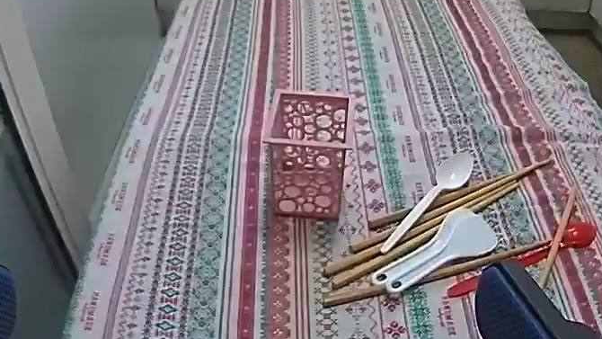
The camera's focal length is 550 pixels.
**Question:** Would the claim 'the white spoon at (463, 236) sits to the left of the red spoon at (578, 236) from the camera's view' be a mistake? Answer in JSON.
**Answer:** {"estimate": "no"}

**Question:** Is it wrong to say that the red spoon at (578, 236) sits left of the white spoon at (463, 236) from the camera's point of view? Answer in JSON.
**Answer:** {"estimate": "yes"}

